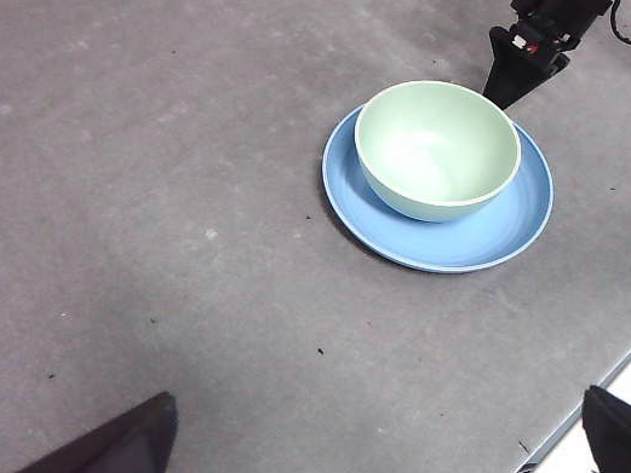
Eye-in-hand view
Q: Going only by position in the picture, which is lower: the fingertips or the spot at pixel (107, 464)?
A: In the picture, the spot at pixel (107, 464) appears lower than the fingertips.
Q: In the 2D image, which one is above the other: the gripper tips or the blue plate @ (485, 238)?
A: The blue plate @ (485, 238) appears above the gripper tips in the 2D image.
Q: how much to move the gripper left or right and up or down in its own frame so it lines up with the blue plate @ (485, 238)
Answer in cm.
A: Move the gripper 8.5 centimeters to the right and 6.4 centimeters down.
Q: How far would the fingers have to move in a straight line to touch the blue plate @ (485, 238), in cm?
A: About 35.2 centimeters from the blue plate @ (485, 238).
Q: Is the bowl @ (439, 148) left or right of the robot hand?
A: Pretty sure it's right.
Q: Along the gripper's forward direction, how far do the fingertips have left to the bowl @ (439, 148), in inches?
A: 16.2 inches along the approach axis.
